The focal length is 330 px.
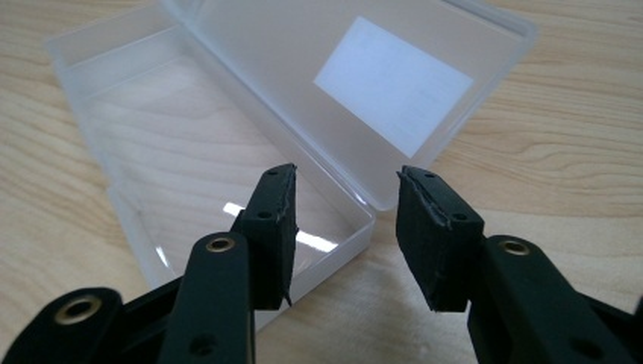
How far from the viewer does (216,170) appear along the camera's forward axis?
0.15 m

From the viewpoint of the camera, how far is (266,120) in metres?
0.16

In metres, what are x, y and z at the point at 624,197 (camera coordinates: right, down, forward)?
(0.122, 0.007, 0.131)

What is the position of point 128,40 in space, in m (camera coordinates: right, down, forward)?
(-0.125, -0.092, 0.212)

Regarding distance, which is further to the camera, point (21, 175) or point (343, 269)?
point (21, 175)

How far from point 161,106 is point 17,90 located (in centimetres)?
9.6

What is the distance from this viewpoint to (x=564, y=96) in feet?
0.55

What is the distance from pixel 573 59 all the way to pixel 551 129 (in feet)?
0.21

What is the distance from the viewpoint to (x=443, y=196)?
0.08m

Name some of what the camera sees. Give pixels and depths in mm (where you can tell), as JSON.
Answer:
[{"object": "empty tray", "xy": [188, 143], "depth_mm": 162}, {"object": "white label", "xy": [390, 84]}]

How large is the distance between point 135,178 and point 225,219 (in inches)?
2.02

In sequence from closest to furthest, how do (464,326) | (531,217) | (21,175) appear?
(464,326) < (531,217) < (21,175)

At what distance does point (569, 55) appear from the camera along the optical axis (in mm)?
188

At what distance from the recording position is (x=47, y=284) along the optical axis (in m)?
0.12

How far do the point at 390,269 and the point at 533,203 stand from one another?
66mm

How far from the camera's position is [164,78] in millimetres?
195

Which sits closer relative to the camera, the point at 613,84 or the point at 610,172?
the point at 610,172

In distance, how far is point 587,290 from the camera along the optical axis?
4.38 inches
